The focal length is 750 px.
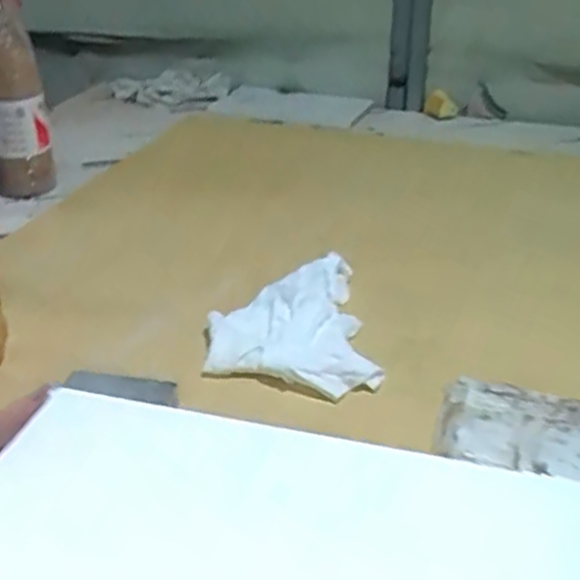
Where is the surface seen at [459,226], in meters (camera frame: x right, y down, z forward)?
(0.224, -0.084, 1.012)

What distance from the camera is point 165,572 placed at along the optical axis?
42.1 centimetres

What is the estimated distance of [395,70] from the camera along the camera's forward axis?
1444 mm

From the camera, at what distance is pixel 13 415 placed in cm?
41.8

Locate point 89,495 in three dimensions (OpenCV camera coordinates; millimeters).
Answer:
(-113, 115, 420)

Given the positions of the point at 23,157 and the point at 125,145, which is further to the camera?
the point at 125,145

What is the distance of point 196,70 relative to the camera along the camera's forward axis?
4.984 ft

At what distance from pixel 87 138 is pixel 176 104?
0.193 m

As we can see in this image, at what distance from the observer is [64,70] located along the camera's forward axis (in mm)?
1649

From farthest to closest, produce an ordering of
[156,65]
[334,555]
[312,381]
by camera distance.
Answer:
[156,65]
[312,381]
[334,555]

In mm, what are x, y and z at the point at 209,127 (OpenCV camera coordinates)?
(-144, -288, 1338)

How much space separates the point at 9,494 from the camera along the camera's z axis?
1.370ft

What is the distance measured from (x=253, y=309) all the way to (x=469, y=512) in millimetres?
445

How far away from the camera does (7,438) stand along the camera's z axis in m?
0.418

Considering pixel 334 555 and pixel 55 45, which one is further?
pixel 55 45

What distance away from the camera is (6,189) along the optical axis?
1.112 m

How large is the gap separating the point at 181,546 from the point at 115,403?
0.089m

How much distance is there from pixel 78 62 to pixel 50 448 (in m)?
1.400

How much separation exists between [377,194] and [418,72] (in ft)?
1.277

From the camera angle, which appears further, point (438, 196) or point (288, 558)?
point (438, 196)

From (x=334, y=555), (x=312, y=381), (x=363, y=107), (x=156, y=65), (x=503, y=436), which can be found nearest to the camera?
(x=334, y=555)

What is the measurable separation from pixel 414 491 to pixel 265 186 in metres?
0.876

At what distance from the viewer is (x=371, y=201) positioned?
3.604 feet
